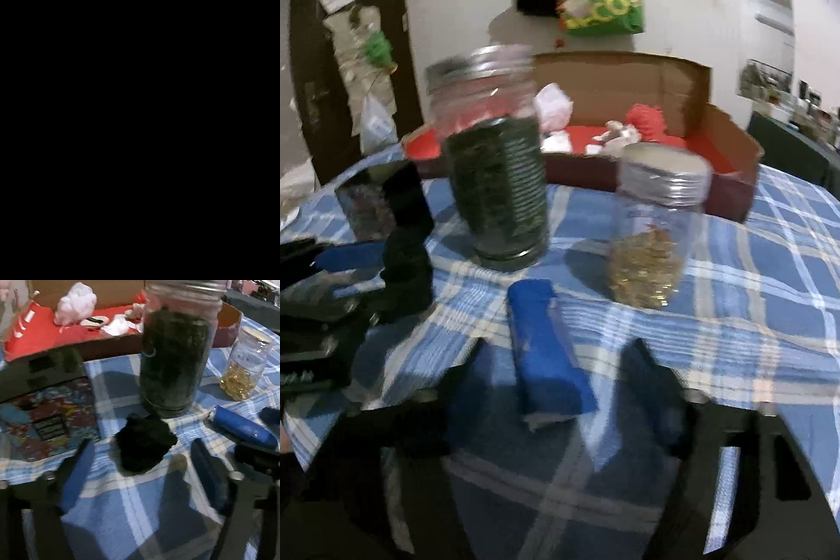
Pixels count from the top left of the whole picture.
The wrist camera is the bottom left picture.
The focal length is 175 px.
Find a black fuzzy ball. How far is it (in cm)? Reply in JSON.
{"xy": [144, 444], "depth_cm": 10.7}
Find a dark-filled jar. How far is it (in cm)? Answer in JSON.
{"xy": [174, 357], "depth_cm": 11.8}
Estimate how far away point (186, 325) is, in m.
0.102
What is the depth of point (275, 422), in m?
0.146
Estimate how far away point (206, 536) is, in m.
0.083
